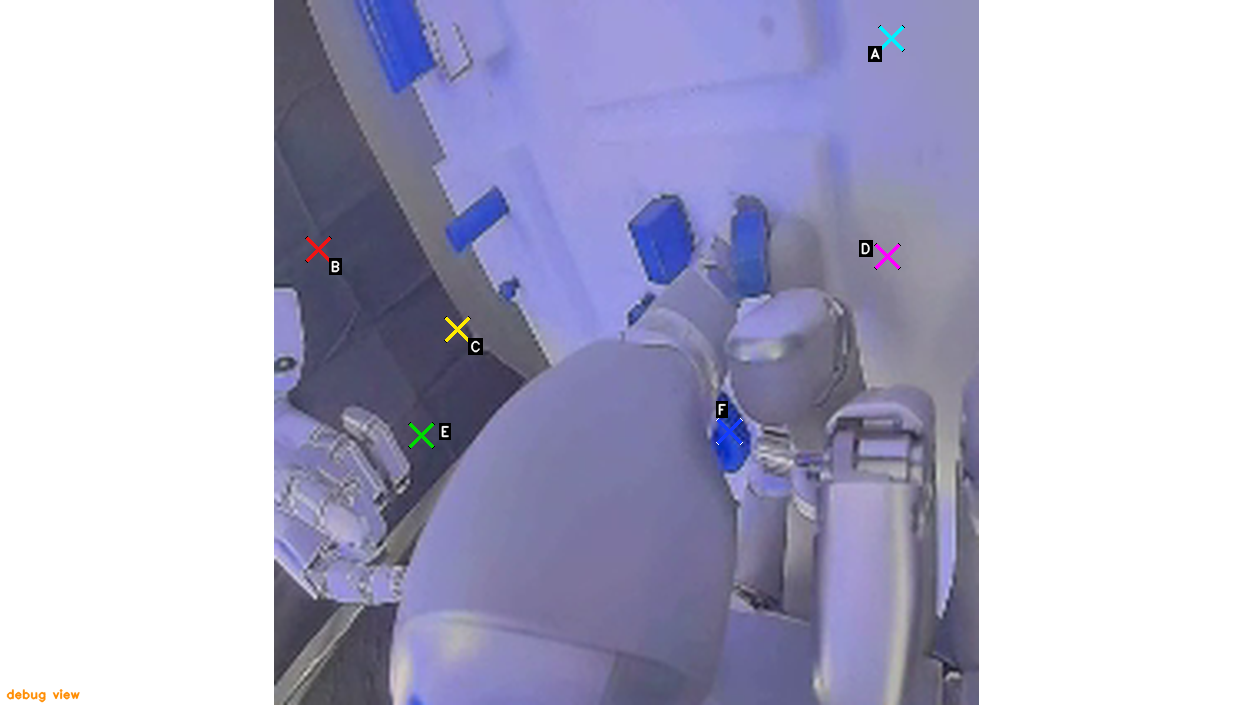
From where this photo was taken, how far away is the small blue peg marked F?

It's roughly 222 millimetres from the lens.

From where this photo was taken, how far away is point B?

I'd estimate 953 millimetres.

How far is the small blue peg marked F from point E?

1324 millimetres or so.

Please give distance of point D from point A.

I'd say 50 millimetres.

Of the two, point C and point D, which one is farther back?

Point C, I'd say.

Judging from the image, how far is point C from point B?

I'd say 479 millimetres.

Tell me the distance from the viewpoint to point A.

It's 79 millimetres away.

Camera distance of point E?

I'd estimate 1336 millimetres.

